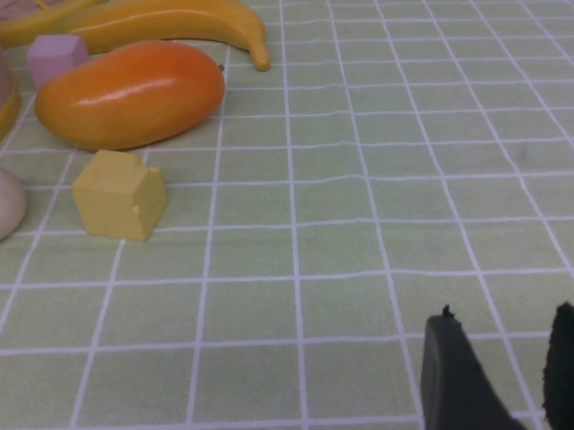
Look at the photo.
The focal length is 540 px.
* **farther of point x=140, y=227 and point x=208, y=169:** Point x=208, y=169.
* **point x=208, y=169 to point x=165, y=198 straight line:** 1.7 in.
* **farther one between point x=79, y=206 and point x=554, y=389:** Point x=79, y=206.
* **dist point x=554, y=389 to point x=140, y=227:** 9.2 in.
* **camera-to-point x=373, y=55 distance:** 18.2 in.
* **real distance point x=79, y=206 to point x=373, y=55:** 11.1 in.
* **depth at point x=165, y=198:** 12.7 in.
